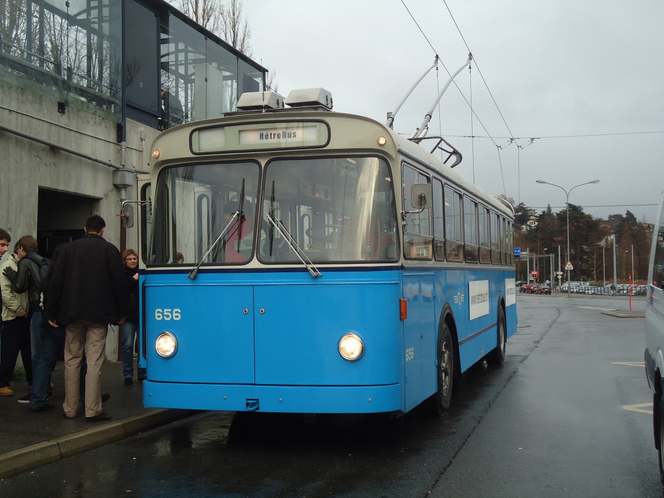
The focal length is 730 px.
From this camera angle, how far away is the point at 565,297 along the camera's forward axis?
207 ft

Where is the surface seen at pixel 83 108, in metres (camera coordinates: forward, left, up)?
(12.20, 4.14, 2.34)

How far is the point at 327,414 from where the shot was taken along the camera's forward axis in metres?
8.55

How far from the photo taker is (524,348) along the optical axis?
52.0ft

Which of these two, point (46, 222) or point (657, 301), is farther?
point (46, 222)

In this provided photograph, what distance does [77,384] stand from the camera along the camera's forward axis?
762 cm

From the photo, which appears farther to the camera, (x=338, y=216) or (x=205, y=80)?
(x=205, y=80)

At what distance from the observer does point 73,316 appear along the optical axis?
7195 millimetres

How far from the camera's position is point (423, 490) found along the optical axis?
525 cm

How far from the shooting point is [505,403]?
898 centimetres

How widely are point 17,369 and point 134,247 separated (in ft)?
11.4

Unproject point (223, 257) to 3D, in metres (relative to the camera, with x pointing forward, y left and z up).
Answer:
(6.50, 0.96, -0.08)

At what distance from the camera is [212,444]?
22.8 ft

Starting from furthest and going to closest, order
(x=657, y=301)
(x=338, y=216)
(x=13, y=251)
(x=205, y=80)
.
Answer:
1. (x=205, y=80)
2. (x=13, y=251)
3. (x=338, y=216)
4. (x=657, y=301)

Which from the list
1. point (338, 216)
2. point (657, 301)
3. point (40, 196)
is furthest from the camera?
point (40, 196)

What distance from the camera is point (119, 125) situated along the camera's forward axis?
13125 millimetres

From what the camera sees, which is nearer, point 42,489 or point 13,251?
point 42,489

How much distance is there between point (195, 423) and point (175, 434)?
0.65 m

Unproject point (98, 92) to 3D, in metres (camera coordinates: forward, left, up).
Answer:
(12.68, 4.04, 2.71)

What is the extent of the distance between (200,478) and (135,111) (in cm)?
965

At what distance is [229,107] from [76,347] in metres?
11.2

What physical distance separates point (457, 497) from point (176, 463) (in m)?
2.45

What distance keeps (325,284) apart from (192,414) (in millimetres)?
3365
